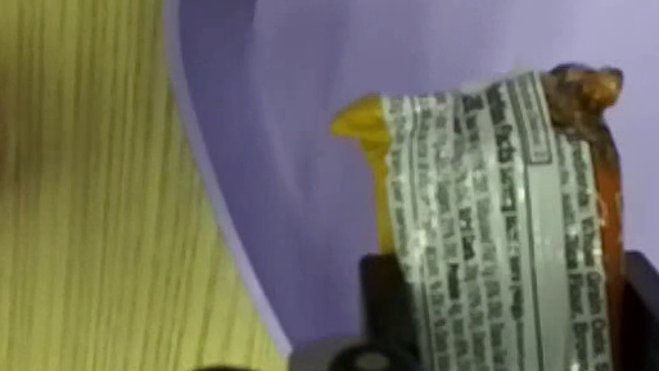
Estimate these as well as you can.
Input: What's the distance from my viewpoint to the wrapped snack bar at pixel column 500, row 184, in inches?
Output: 6.0 in, roughly.
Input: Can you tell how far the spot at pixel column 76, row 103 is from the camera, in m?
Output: Around 0.241 m.
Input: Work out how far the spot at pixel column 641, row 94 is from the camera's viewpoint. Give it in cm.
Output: Estimated at 24.1 cm.
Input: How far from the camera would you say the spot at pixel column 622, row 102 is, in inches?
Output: 9.5 in from the camera.
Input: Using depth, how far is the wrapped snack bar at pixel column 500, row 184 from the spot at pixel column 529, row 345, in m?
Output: That's roughly 0.027 m.
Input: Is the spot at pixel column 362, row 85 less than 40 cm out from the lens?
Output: yes
